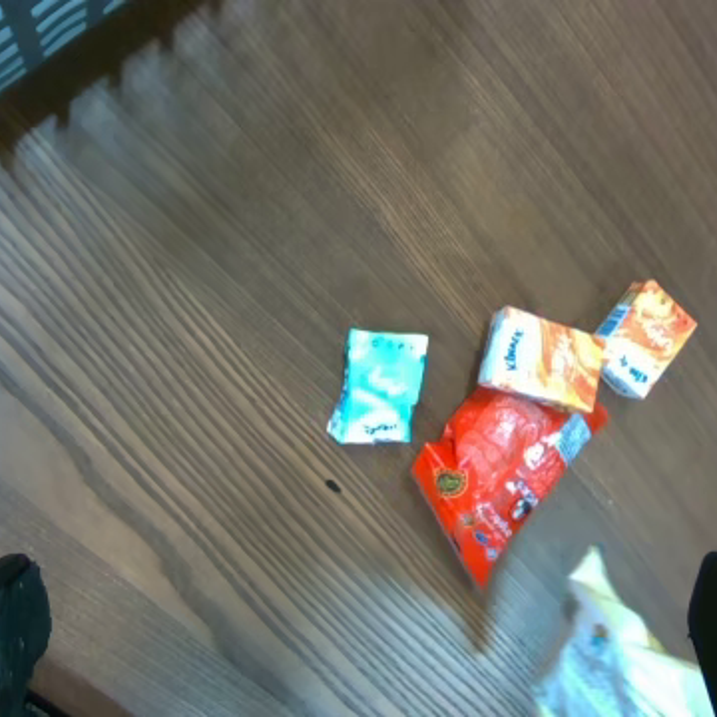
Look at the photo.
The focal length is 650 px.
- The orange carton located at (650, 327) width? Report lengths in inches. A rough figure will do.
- roughly 3 inches
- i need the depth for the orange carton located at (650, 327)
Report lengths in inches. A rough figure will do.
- roughly 18 inches
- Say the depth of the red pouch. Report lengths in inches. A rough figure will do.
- roughly 17 inches
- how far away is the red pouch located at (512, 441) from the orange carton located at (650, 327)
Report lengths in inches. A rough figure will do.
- roughly 5 inches
